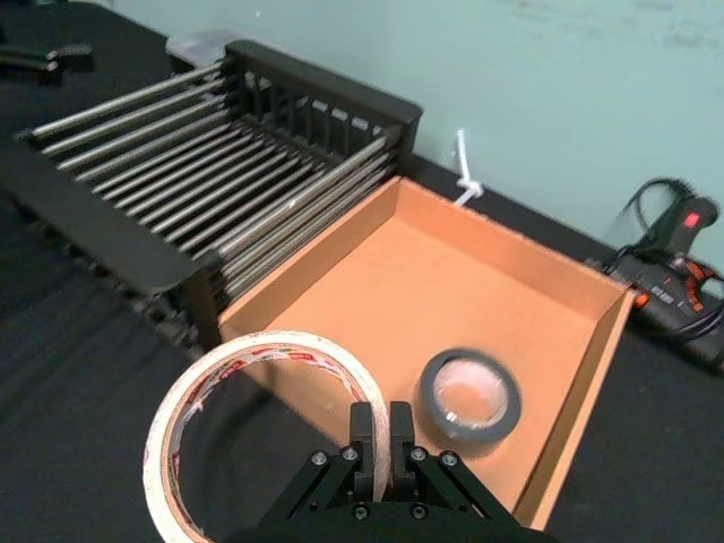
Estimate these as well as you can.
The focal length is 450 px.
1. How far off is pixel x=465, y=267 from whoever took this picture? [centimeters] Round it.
37 centimetres
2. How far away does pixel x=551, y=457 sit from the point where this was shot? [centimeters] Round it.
24 centimetres
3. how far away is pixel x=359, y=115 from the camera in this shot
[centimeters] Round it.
38 centimetres
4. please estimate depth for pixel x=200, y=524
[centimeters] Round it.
22 centimetres
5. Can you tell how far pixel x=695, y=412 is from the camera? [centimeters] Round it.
29 centimetres
